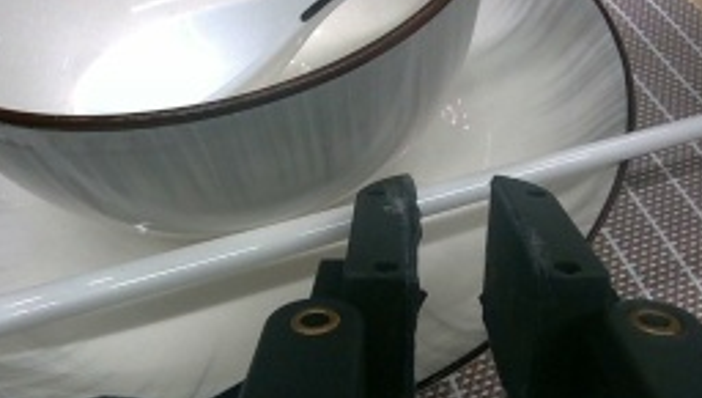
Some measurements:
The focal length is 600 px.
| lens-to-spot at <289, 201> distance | 105mm |
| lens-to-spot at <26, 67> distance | 134mm |
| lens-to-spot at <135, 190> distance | 96mm |
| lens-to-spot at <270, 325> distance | 68mm |
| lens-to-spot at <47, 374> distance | 115mm |
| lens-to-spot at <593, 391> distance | 71mm |
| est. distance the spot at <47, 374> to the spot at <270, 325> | 70mm |
